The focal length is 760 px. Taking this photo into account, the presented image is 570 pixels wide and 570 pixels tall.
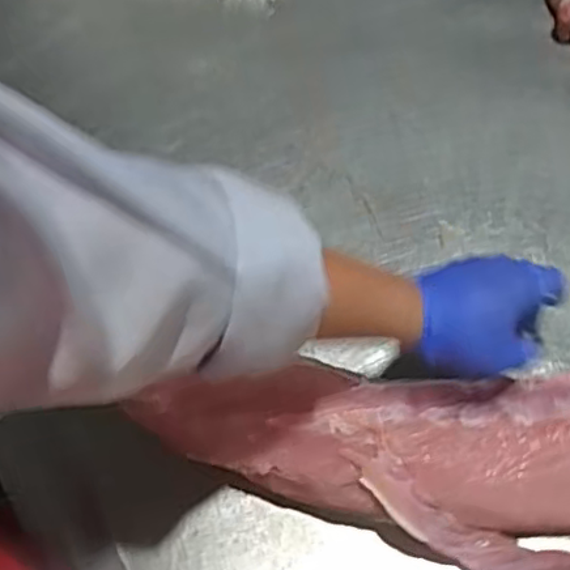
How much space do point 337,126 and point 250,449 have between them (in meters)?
0.354

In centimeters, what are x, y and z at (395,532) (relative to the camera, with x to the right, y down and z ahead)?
(8.2, 18.8, 55.5)

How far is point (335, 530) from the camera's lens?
1.849 feet

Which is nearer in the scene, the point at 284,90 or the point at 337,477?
the point at 337,477

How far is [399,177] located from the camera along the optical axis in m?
0.725

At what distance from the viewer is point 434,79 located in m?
0.780

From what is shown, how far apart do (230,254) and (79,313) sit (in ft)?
0.274

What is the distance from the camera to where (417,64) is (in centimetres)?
78.9

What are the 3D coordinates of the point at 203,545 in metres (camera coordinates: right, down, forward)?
(-0.061, 0.198, 0.573)

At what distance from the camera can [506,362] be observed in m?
0.522

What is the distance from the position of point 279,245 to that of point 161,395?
0.625 feet

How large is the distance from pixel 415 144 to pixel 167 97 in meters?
0.248

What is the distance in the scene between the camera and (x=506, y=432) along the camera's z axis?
521 millimetres

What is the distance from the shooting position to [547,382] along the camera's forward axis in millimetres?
553

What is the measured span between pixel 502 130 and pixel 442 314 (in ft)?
0.975

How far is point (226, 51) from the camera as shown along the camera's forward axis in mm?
835

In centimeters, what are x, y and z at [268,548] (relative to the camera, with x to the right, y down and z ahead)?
(-1.3, 20.0, 56.5)

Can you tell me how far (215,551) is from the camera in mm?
570

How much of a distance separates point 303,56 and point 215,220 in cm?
43.9
